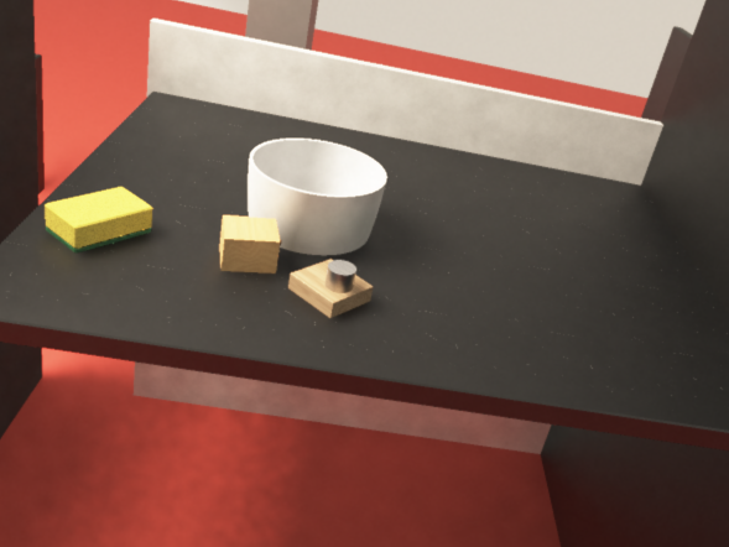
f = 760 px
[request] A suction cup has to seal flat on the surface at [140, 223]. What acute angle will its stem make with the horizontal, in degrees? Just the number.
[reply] 1
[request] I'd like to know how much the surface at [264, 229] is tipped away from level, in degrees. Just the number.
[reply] 0
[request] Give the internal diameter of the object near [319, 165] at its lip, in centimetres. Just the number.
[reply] 18.5
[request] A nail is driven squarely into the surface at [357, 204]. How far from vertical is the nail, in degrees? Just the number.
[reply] 88
